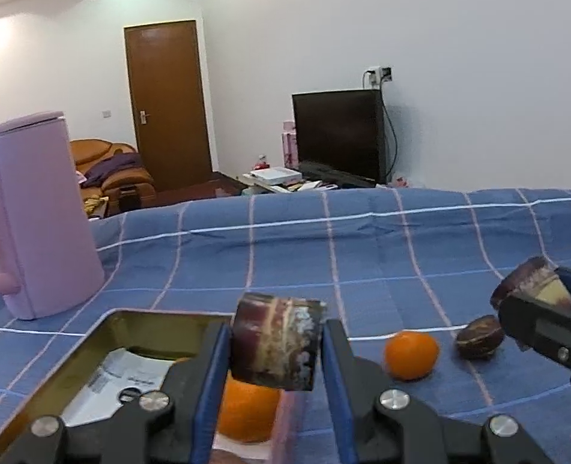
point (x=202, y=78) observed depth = 4.1 meters
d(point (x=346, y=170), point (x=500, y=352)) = 1.7 meters
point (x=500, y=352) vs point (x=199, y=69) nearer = Point (x=500, y=352)
